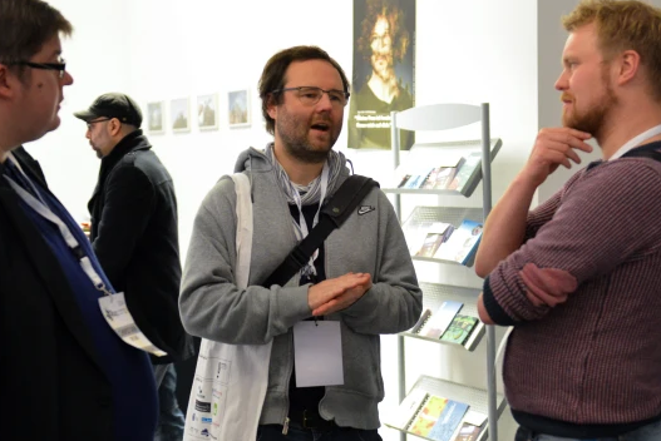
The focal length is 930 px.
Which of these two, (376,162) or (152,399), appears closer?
(152,399)

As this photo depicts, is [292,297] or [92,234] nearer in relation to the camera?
[292,297]

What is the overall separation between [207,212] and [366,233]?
1.21ft

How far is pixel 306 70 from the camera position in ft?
7.09

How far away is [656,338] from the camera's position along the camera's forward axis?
1660 millimetres

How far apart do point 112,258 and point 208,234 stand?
148 cm

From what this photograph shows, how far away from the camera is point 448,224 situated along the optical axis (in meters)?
4.33

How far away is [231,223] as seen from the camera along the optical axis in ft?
6.77

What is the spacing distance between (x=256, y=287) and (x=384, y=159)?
10.8 ft

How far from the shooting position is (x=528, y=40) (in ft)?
13.5

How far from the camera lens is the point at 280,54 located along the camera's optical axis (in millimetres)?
2201

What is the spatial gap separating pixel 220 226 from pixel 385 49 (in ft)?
10.5

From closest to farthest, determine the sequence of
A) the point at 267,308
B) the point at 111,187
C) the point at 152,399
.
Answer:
the point at 152,399 → the point at 267,308 → the point at 111,187

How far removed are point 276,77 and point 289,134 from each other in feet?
0.48

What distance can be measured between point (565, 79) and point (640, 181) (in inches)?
11.2

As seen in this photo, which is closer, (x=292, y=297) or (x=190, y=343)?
(x=292, y=297)

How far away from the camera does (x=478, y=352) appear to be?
14.6 feet

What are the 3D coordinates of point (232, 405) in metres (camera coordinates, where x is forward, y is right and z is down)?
(1.99, -0.21, 0.40)

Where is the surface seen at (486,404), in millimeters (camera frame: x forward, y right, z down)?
(4248, 715, 844)

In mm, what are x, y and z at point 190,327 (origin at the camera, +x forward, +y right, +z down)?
(2036, -310, 237)

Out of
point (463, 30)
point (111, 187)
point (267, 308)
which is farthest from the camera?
point (463, 30)

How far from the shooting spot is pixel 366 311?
205 cm

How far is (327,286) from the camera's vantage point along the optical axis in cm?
194
